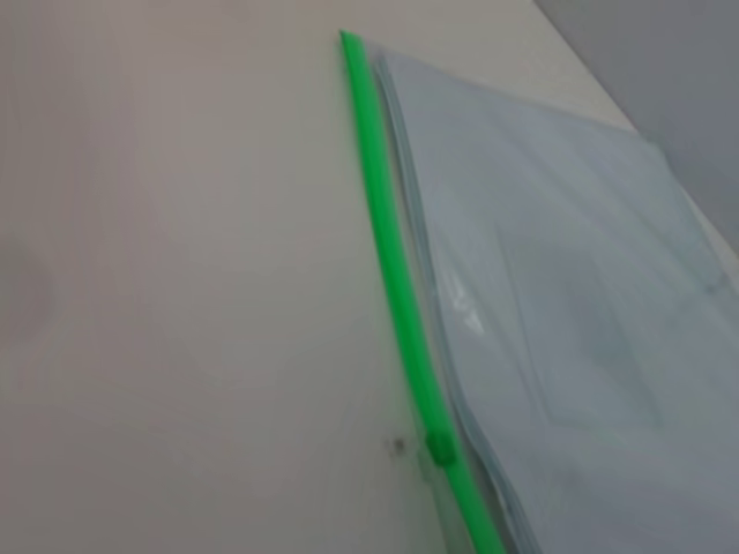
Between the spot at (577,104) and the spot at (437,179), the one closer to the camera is the spot at (437,179).
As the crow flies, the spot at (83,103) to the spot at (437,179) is 14.4 cm.
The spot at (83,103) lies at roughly 23.5 cm from the camera.
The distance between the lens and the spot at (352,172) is 28.2 cm.
